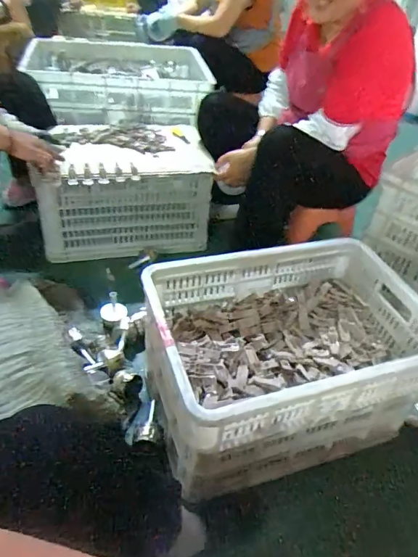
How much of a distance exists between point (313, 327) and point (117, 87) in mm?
1303

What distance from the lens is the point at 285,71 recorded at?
1317 mm

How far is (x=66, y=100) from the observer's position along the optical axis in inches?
69.49

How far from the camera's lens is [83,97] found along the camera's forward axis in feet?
5.721

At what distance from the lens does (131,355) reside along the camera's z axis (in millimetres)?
1113

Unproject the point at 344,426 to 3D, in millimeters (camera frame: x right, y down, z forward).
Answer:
(271, 296, 842)

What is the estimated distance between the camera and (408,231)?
1175mm

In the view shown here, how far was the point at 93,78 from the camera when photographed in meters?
1.696

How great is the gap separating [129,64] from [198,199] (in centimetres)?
113.0

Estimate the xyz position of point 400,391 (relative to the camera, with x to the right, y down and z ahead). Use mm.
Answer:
(382, 226, 840)

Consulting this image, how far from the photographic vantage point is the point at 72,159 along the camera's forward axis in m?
1.281

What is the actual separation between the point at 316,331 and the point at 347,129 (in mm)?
586

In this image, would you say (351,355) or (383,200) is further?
(383,200)

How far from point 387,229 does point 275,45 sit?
5.423ft

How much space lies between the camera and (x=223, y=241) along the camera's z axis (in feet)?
4.979

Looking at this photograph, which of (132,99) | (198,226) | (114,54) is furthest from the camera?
(114,54)

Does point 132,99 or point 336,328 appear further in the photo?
point 132,99

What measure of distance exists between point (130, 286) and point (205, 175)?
1.413 ft

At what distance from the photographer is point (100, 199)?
1.298 m

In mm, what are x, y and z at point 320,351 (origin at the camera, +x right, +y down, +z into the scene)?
(266, 174, 1001)

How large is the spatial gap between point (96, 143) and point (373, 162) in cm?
91.0

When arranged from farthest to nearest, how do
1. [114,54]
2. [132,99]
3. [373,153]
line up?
[114,54] > [132,99] > [373,153]
